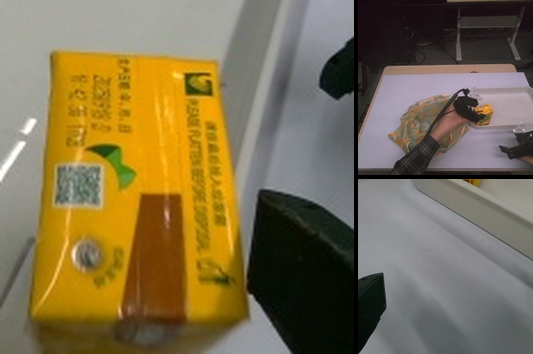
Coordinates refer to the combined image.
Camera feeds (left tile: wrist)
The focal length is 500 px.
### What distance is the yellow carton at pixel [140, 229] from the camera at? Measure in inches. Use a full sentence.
The yellow carton at pixel [140, 229] is at a depth of 3.8 inches.

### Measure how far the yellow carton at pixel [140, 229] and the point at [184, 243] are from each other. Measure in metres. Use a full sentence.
The estimated distance from the point at [184, 243] to the yellow carton at pixel [140, 229] is 0.009 metres.

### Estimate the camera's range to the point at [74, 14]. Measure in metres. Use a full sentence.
The range from the camera to the point at [74, 14] is 0.274 metres.

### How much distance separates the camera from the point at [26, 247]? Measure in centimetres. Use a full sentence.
The z-distance from the camera to the point at [26, 247] is 19.8 centimetres.

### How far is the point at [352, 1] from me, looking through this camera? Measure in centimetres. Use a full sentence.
Looking through the camera, the point at [352, 1] is about 32.0 centimetres away.

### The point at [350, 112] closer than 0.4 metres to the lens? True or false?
True.

